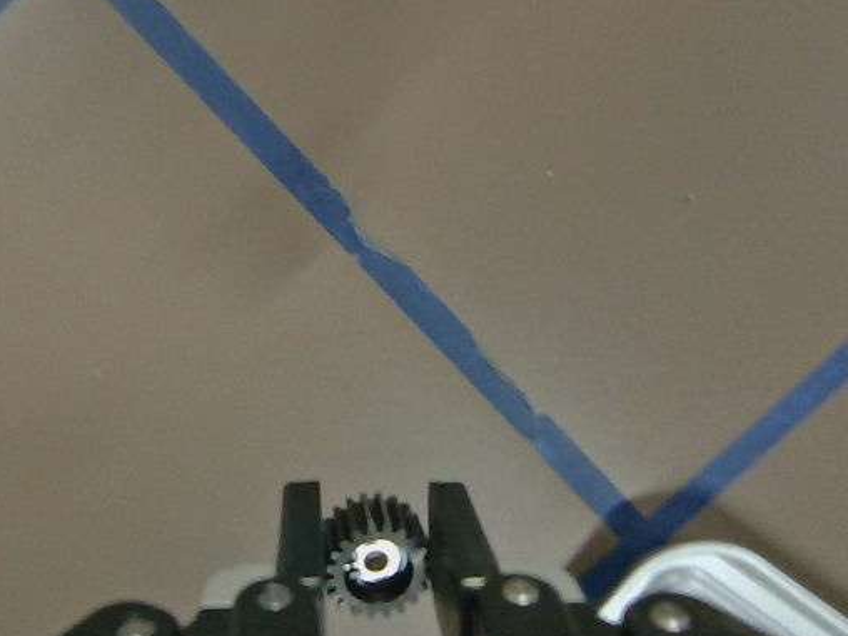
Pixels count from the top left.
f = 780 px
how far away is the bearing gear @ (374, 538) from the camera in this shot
14 cm
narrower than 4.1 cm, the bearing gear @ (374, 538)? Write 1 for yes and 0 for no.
1
